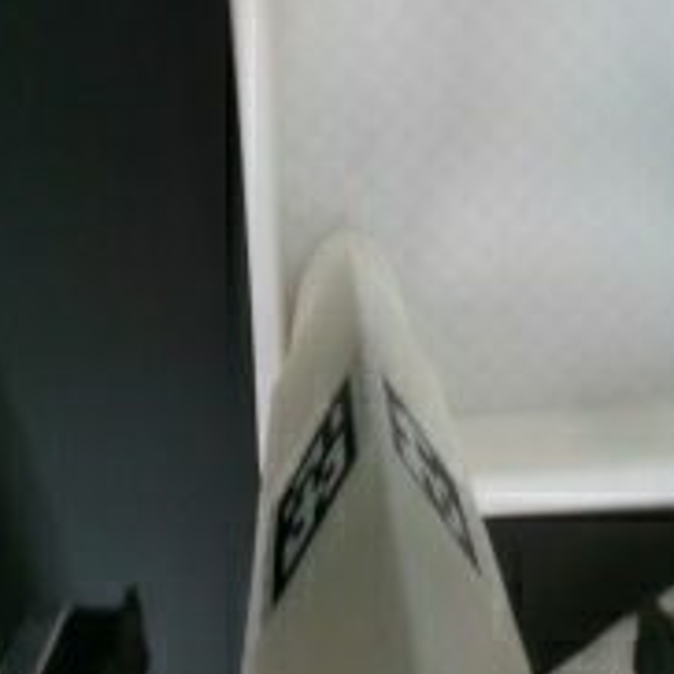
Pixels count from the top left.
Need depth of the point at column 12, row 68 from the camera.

Maybe 16.8 centimeters.

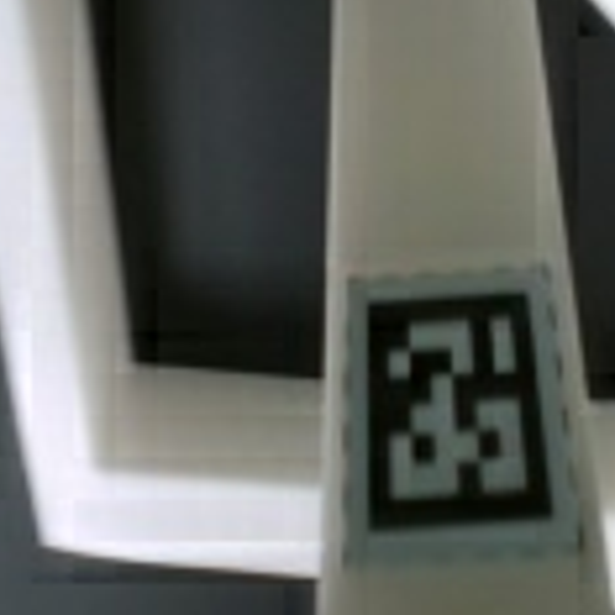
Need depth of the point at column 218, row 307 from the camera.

Maybe 26.1 centimeters.

